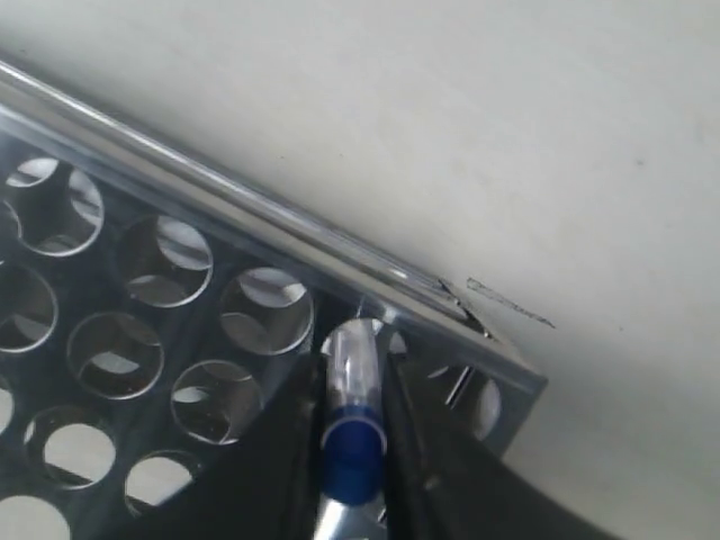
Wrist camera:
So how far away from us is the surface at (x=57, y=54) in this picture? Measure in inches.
7.6 inches
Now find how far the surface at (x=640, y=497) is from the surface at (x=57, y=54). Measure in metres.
0.291 metres
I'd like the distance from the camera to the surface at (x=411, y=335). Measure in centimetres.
13.2 centimetres
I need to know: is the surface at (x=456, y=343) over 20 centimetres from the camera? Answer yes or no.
No
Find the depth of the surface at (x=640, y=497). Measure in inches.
9.6 inches
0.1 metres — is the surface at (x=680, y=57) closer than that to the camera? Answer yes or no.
No
